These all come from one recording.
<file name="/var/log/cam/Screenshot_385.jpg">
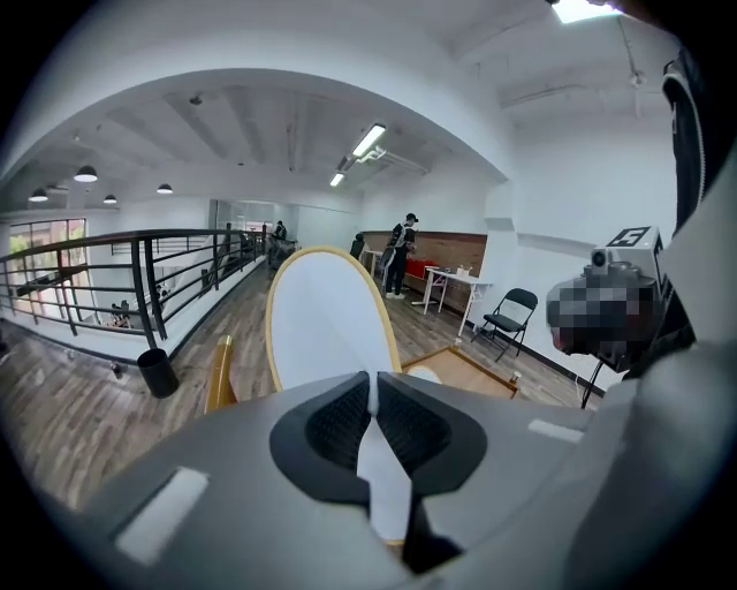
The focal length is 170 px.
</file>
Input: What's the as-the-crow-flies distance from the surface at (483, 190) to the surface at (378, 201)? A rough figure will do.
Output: About 11 feet.
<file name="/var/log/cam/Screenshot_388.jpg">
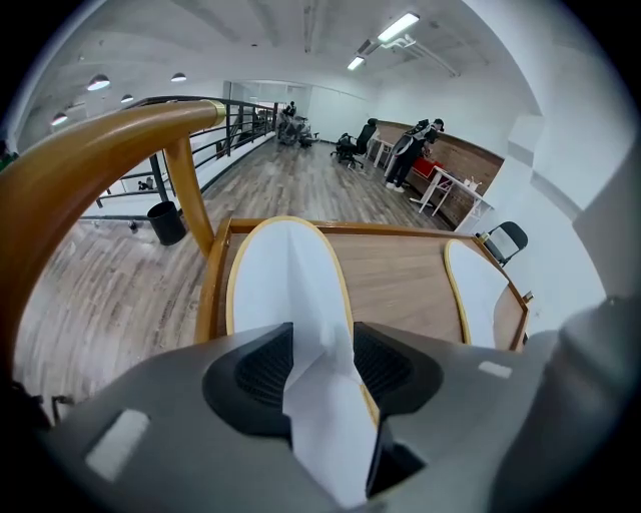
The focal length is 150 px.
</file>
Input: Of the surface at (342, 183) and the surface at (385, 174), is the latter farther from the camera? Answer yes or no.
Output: Yes.
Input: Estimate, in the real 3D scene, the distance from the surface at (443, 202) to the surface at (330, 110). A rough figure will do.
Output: About 16 feet.
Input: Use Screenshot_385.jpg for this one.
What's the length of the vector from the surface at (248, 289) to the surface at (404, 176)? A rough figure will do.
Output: About 14 feet.
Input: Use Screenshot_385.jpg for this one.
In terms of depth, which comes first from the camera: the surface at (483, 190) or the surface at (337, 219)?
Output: The surface at (483, 190).
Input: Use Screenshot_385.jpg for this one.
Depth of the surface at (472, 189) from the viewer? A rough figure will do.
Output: About 8 feet.
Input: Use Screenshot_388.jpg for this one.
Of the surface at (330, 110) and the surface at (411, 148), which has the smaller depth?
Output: The surface at (411, 148).
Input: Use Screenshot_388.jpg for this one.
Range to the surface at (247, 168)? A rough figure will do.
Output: About 7 feet.
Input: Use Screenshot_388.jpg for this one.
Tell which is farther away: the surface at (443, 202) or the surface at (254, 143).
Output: The surface at (254, 143).
